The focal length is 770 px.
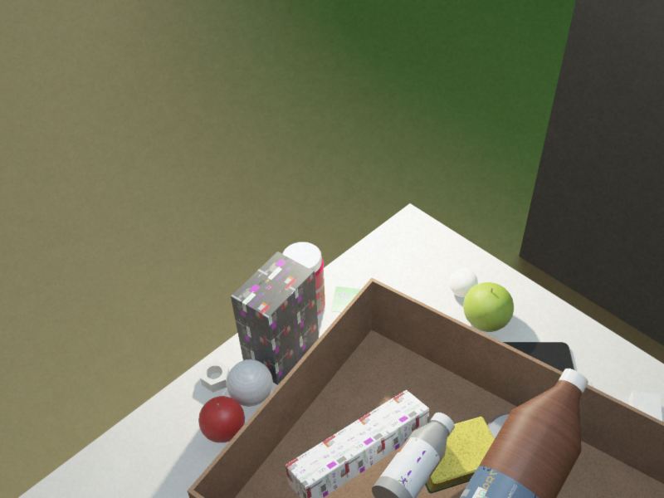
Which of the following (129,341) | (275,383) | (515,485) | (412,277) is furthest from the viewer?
(129,341)

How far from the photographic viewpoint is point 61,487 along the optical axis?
1041mm

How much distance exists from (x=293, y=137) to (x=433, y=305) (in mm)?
1769

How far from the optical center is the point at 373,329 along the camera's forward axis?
120.3 cm

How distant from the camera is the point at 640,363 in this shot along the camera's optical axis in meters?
1.152

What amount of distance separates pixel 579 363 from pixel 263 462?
1.614 feet

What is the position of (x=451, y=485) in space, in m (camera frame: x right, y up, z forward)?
(0.151, -0.299, 0.974)

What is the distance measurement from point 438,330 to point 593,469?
0.905ft

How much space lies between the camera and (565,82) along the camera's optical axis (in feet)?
6.414

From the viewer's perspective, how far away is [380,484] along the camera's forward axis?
0.898m

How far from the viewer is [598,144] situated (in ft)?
6.513

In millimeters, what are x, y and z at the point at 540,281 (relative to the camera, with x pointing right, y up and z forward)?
(647, -102, 2384)

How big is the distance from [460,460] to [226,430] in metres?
0.315

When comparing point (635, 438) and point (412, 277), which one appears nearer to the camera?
point (635, 438)

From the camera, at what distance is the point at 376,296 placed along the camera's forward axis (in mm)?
1140

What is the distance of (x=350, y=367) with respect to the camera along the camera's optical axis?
1.158m

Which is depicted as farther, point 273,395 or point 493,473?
point 273,395
